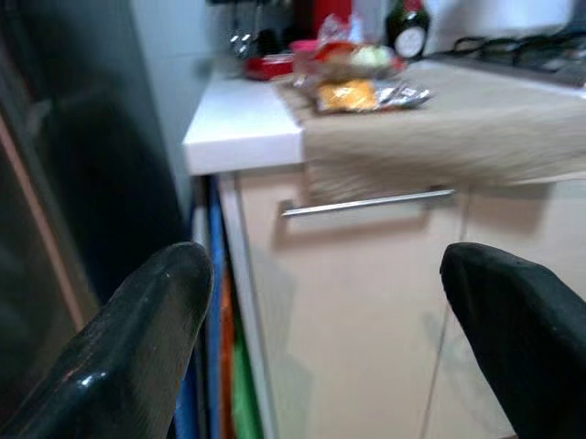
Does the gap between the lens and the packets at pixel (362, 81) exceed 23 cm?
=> Yep.
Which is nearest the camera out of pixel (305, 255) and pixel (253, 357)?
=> pixel (305, 255)
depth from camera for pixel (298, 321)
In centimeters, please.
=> 53.8
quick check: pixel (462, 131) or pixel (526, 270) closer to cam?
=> pixel (526, 270)
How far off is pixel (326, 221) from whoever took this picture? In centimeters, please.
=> 45.8
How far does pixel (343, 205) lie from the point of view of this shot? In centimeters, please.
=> 43.2
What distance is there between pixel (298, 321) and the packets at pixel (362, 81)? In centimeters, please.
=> 33.3
